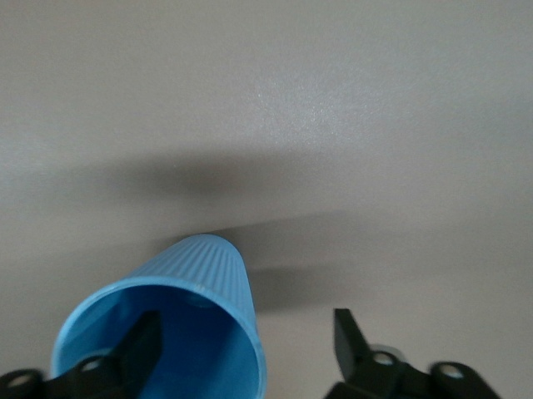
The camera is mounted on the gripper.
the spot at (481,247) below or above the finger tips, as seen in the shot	above
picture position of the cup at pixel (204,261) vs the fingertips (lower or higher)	higher
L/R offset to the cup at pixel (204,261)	left: 0.020m
